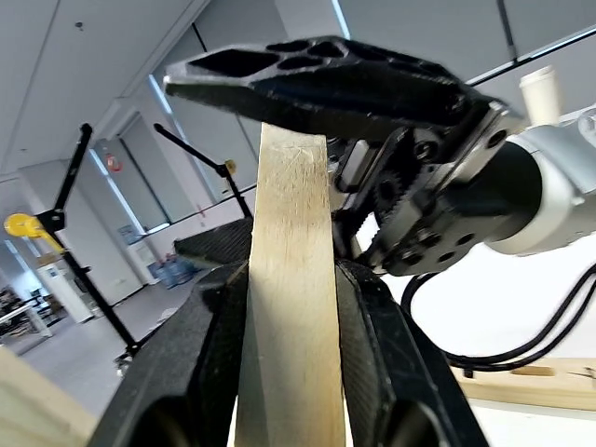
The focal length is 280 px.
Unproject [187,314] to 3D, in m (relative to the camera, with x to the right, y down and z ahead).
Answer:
(-0.025, 0.016, 0.064)

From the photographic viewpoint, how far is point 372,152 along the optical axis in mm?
129

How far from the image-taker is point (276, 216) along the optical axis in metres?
0.100

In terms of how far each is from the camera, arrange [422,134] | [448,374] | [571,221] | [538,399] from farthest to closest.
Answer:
[538,399] → [571,221] → [422,134] → [448,374]

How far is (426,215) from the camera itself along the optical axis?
10.2 centimetres

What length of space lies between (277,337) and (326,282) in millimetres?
22

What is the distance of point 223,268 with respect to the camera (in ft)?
0.282

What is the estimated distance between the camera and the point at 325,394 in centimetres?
7.3

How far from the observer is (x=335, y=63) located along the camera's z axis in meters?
0.073

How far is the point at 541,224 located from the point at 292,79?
142 millimetres

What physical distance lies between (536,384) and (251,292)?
260 mm

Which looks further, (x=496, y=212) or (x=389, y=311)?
(x=496, y=212)

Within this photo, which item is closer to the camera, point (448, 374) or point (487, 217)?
point (448, 374)

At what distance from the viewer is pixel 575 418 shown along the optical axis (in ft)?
0.667

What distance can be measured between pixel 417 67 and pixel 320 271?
68 mm

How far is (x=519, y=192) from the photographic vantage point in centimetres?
12.6

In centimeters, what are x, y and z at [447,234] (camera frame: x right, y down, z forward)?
(5.6, -0.4, 10.7)
